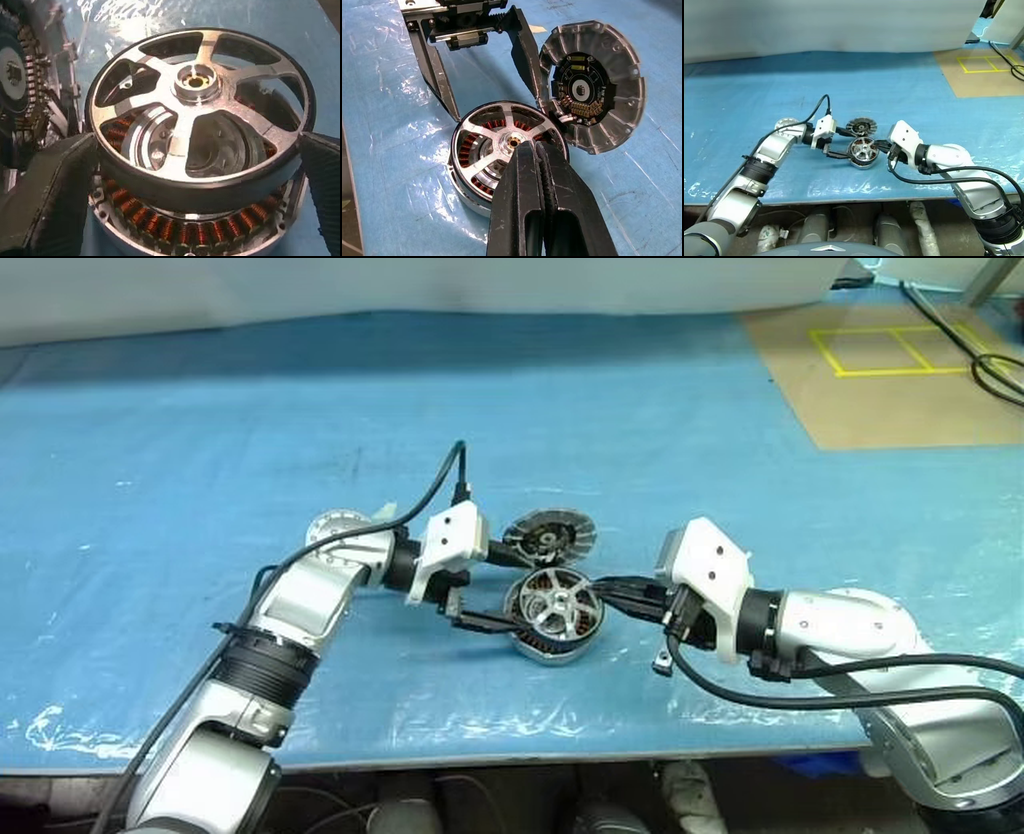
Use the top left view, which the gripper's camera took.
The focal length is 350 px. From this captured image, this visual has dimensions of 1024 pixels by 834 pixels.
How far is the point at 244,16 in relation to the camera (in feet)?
0.801

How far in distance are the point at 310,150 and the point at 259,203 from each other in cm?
3.1

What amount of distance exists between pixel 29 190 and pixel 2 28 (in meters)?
0.055

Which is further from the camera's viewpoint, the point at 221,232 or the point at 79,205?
the point at 221,232

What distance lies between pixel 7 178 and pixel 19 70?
0.040 metres

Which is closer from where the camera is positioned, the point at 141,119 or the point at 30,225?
the point at 30,225

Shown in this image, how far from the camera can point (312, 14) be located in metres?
0.246

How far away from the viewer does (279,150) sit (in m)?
0.108

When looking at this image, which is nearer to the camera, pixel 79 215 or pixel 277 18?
pixel 79 215

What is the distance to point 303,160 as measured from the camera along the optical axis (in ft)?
0.345

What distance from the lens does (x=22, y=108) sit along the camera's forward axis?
10.3 cm

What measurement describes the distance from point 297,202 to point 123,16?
0.180 metres

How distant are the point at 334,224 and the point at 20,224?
72mm

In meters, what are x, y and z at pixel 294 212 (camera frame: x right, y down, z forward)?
(0.042, 0.029, 0.119)

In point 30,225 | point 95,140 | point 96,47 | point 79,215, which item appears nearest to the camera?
point 30,225

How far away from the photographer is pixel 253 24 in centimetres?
23.9

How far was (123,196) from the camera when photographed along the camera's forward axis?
125mm

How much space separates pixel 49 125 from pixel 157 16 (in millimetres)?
153

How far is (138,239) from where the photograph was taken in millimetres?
120

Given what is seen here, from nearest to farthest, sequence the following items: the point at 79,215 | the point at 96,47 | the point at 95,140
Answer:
the point at 79,215 → the point at 95,140 → the point at 96,47

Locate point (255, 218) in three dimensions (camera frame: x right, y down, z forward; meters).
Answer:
(0.030, 0.031, 0.121)

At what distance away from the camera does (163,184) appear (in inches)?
4.09

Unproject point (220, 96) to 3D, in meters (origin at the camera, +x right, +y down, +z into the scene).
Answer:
(0.018, -0.011, 0.120)
